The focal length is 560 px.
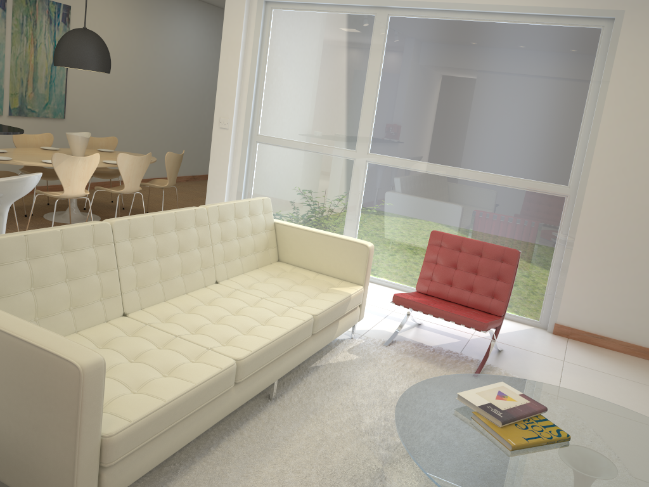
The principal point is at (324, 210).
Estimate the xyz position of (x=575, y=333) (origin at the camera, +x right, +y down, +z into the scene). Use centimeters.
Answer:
(214, 105, 479)

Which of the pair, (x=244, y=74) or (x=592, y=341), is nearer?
(x=592, y=341)

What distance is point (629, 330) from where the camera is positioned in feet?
15.1

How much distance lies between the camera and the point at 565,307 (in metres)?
4.81

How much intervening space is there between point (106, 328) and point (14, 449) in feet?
2.64

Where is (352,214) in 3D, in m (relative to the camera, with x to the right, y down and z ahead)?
(0.28, 0.04, 5.66)

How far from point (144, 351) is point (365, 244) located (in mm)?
1850

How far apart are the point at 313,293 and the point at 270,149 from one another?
2653 mm

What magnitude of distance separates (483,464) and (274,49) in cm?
474

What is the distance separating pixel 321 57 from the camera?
223 inches

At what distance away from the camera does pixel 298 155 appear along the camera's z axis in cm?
588

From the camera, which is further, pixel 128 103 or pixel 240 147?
pixel 128 103

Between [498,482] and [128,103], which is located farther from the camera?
[128,103]

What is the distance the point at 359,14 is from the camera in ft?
17.8

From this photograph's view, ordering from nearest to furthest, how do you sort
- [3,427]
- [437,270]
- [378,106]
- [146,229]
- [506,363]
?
1. [3,427]
2. [146,229]
3. [506,363]
4. [437,270]
5. [378,106]

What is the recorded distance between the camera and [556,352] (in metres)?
4.45

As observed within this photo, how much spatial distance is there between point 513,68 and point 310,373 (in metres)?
3.14

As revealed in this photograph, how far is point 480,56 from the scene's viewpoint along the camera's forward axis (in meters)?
4.97

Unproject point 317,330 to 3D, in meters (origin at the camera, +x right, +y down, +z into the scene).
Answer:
(-0.04, 0.72, 3.37)

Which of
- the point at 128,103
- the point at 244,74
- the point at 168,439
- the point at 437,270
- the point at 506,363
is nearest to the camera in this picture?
the point at 168,439

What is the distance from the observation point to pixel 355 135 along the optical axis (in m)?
5.58

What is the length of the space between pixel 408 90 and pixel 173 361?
3.62 metres

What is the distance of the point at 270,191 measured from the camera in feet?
19.9
